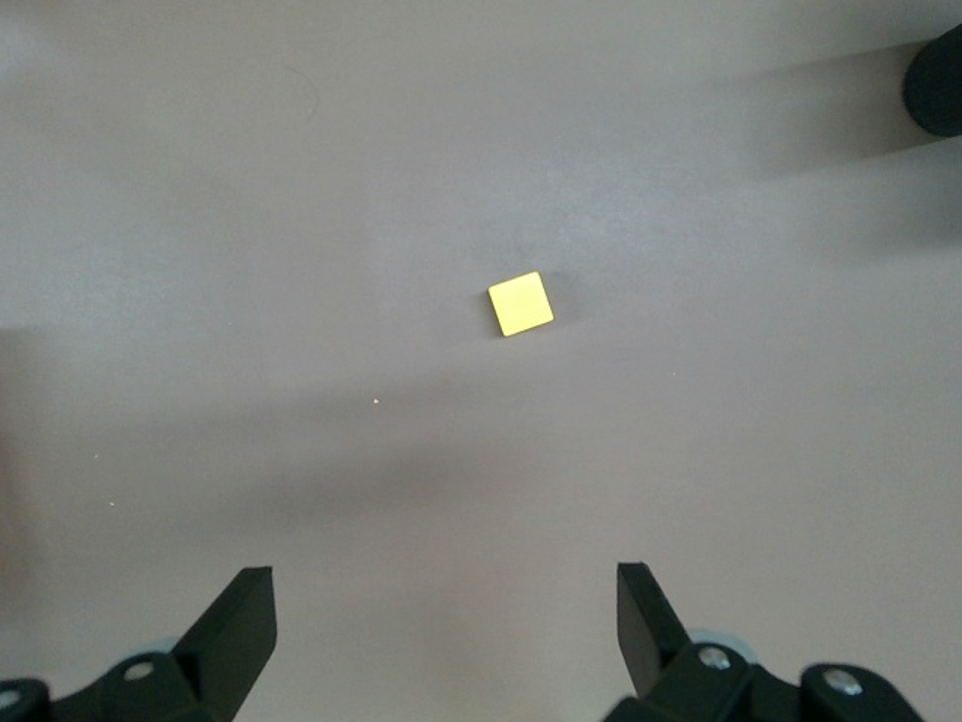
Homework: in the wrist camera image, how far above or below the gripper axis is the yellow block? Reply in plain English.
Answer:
Estimate: 7.4 centimetres up.
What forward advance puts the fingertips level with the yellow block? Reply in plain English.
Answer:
The yellow block is 39.6 centimetres ahead.
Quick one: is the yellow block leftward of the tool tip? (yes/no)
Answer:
no
